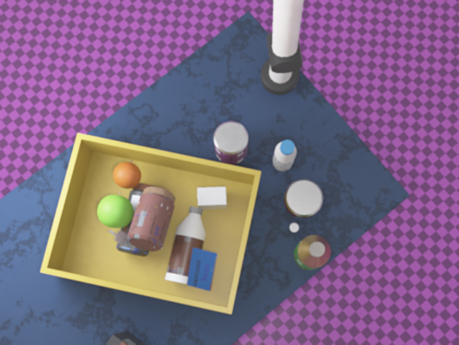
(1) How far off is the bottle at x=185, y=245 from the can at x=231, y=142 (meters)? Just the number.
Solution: 0.24
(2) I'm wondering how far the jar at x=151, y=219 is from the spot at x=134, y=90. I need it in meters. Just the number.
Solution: 1.03
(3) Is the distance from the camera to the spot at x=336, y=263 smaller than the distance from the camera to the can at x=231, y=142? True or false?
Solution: False.
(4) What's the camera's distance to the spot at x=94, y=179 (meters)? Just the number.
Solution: 1.47
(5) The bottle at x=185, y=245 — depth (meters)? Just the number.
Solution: 1.37
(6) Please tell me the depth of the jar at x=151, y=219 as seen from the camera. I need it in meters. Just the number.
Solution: 1.29
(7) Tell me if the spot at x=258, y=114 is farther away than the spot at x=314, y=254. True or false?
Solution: True.
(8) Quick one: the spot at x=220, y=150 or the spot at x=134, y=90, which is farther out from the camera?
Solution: spot at x=134, y=90
